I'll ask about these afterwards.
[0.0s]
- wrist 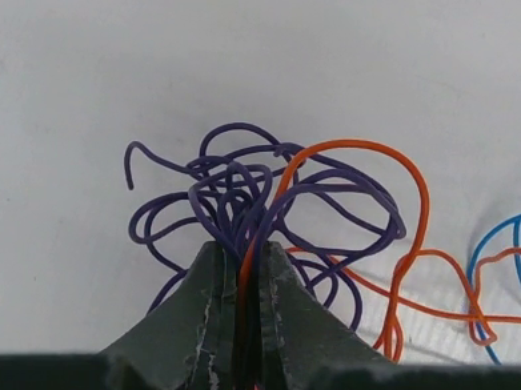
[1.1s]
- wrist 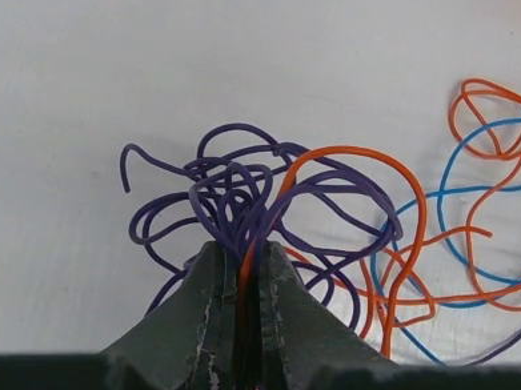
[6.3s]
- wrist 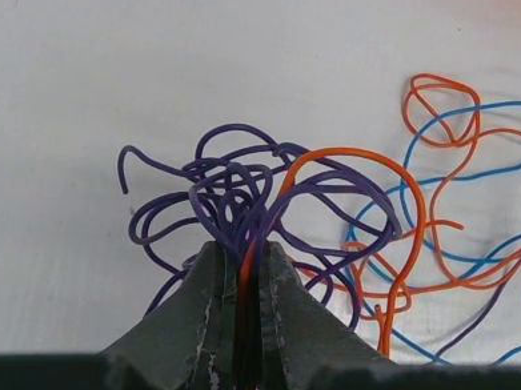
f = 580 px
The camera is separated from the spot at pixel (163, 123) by twenty-six centimetres.
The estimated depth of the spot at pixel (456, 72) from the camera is twenty-eight centimetres.
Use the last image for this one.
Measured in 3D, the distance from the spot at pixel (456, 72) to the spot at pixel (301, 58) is eight centimetres.
